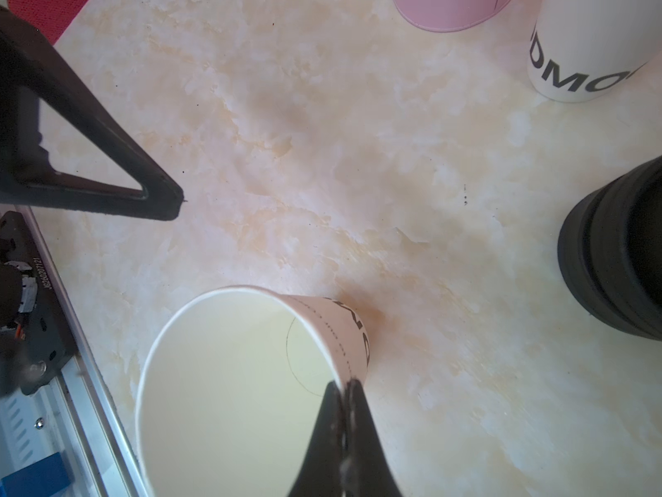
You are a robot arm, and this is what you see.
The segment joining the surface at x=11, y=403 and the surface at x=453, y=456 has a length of 17.3 inches.
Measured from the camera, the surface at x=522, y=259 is 7.2 inches away.
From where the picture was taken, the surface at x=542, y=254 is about 7.1 inches away.
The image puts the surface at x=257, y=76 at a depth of 10.7 inches.
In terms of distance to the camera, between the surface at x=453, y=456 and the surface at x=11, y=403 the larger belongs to the surface at x=11, y=403.
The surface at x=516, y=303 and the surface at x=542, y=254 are 1.4 inches apart.
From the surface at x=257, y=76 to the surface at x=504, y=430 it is 13.2 inches.
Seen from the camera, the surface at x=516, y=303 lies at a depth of 7.1 inches.
